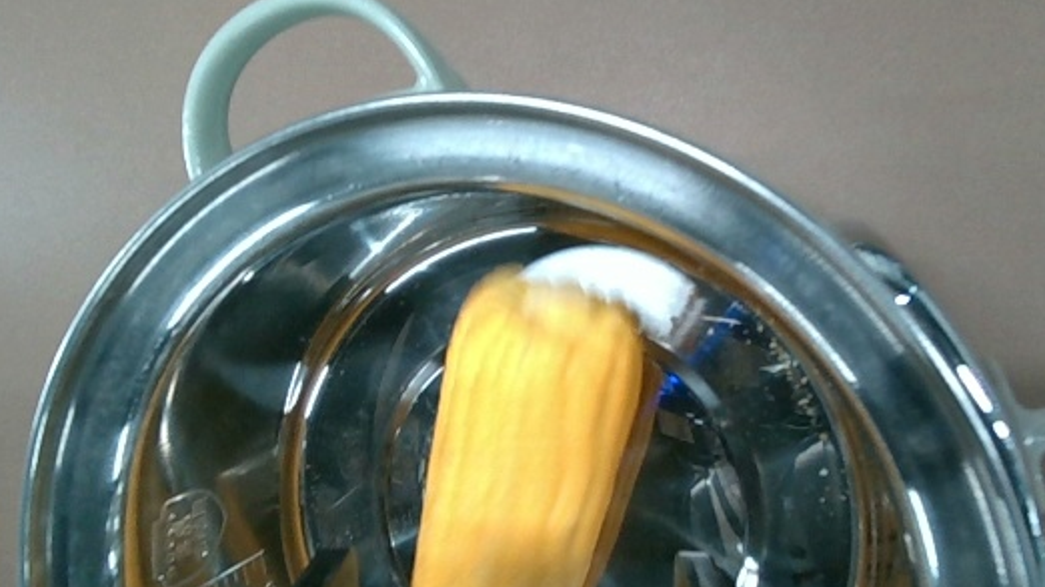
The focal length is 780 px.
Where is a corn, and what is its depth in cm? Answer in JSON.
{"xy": [541, 429], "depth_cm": 18.8}
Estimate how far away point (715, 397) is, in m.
0.235
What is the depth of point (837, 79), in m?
0.267
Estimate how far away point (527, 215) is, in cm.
21.1
